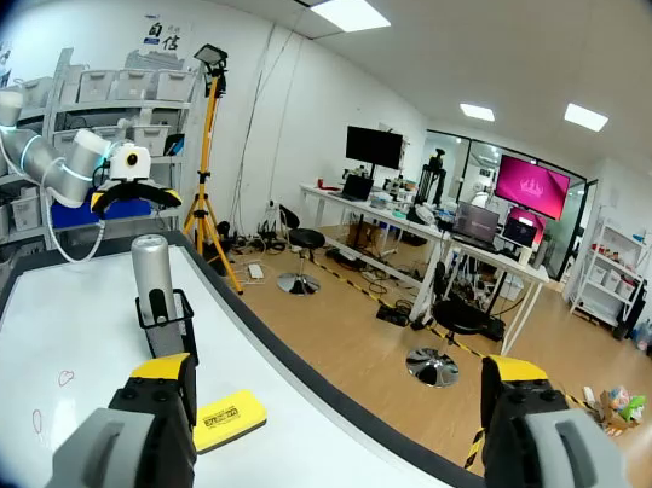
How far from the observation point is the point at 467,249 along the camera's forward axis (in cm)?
147.2

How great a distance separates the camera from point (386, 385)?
1.25 meters

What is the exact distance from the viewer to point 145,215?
1.53 m

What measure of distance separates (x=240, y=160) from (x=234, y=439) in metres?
2.74

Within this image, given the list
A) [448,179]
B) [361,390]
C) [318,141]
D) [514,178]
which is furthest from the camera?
[448,179]

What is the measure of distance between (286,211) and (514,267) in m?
1.57

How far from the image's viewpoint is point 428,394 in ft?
3.92

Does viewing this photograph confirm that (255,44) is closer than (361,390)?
No

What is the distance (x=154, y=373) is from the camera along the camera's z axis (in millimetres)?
69

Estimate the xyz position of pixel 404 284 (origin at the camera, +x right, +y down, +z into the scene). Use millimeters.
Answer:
(819, 422, 2552)

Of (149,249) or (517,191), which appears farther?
(517,191)

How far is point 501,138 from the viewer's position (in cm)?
419.6

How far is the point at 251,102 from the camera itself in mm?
2391

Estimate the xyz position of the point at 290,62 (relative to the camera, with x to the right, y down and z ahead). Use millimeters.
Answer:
(-452, -2196, 2490)

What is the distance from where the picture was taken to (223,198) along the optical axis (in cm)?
257.8

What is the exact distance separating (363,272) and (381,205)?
830mm

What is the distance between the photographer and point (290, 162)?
3.06 m

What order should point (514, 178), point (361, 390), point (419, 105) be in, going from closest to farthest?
point (361, 390)
point (514, 178)
point (419, 105)

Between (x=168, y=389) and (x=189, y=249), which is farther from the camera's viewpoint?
(x=189, y=249)

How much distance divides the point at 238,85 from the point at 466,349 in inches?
127.61

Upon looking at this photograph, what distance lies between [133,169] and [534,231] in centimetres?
210.8

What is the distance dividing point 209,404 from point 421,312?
1893mm

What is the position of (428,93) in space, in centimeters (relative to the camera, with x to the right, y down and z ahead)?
(175.8, -265.6, 363.7)
